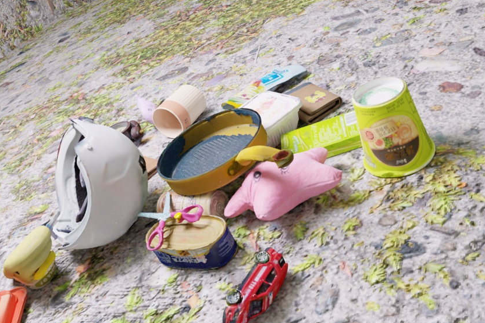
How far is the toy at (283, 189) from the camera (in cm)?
81.5
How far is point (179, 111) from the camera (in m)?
1.189
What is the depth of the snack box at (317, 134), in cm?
93.0
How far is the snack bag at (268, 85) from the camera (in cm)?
120.1
